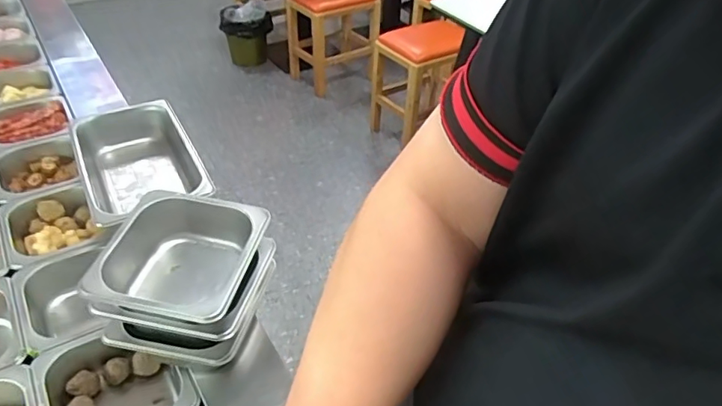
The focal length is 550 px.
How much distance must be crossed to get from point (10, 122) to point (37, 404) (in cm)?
80.1

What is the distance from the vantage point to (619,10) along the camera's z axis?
21.8cm

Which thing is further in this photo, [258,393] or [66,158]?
[66,158]

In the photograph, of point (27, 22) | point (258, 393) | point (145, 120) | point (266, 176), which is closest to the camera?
point (258, 393)

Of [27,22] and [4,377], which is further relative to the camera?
[27,22]

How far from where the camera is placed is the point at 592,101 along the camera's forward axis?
0.765 ft

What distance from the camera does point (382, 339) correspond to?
0.33 metres

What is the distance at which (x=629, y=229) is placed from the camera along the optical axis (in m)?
0.22

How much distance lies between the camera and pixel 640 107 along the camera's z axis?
21.1 cm

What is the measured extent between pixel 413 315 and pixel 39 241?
0.79 metres

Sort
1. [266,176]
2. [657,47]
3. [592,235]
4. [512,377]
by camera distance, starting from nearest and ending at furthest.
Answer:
[657,47], [592,235], [512,377], [266,176]

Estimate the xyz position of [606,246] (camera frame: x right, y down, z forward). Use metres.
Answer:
(0.109, 0.019, 0.242)

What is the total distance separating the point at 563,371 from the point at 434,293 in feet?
0.32

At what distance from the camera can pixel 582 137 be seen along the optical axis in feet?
0.79

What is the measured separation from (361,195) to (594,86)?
2.08 metres

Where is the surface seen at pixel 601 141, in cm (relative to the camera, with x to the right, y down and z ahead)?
(10.2, -2.6, 23.1)

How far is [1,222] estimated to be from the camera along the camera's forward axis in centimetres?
94.6

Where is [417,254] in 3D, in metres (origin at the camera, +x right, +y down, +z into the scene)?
(0.034, 0.031, 0.330)

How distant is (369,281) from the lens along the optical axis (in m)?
0.33

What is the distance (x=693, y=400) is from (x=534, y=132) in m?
0.13

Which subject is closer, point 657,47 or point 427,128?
point 657,47

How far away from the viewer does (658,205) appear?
207 millimetres

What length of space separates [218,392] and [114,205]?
48.0 centimetres
